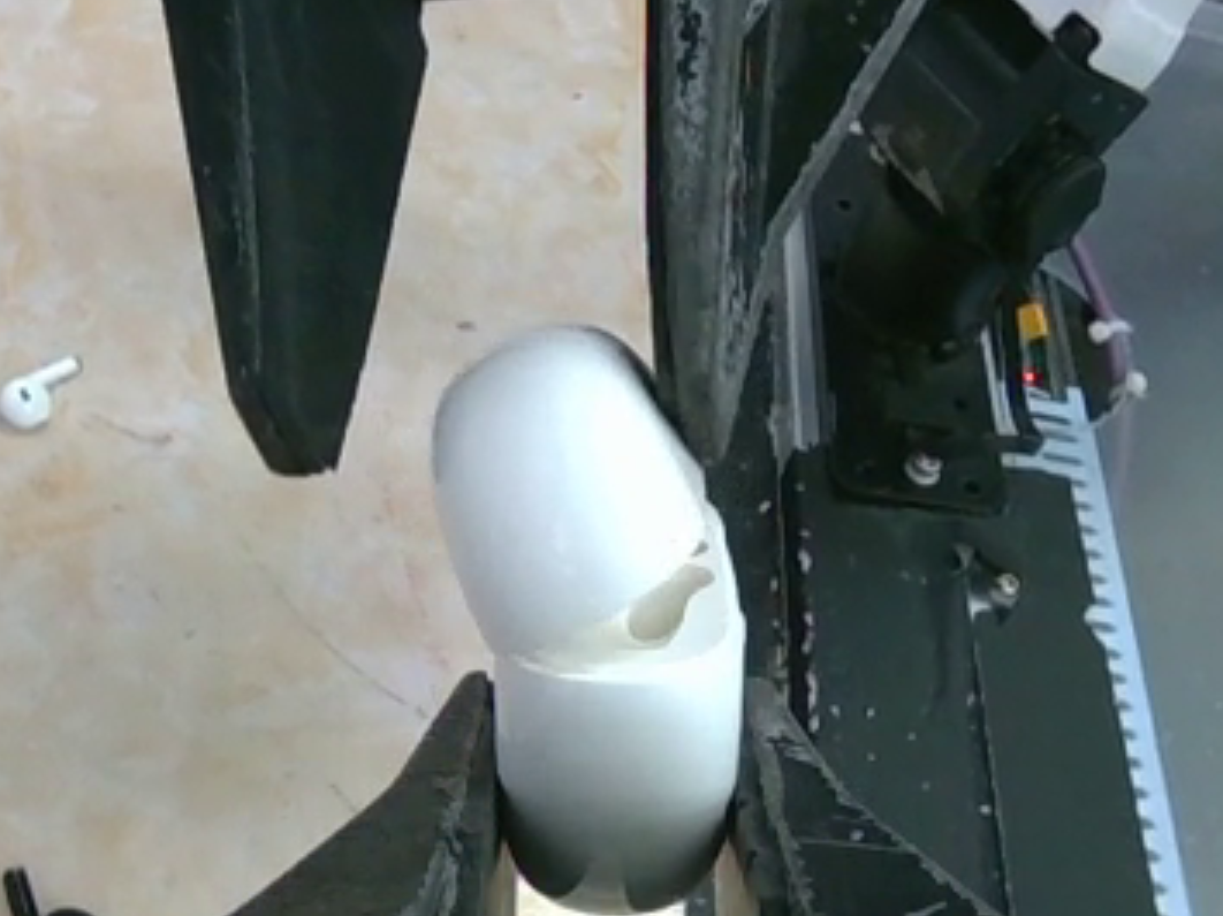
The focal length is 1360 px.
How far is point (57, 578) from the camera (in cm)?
40.5
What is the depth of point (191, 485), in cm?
43.4
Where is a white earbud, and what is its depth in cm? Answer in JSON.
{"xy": [582, 523], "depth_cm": 10.7}
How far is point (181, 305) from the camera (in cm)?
47.2
